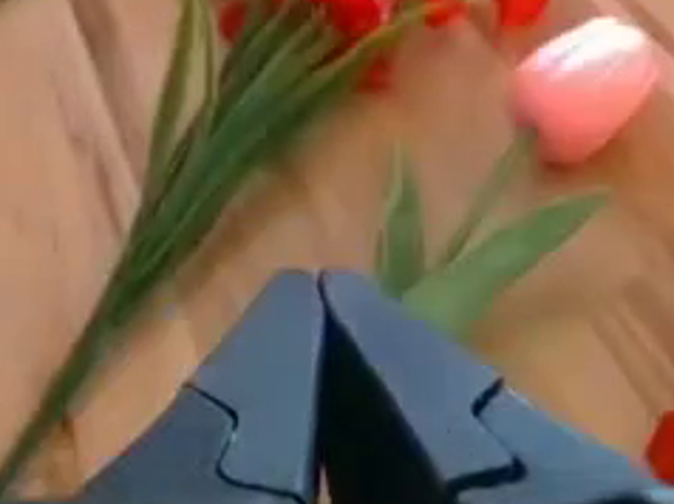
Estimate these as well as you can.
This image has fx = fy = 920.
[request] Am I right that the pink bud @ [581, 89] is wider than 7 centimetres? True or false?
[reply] False
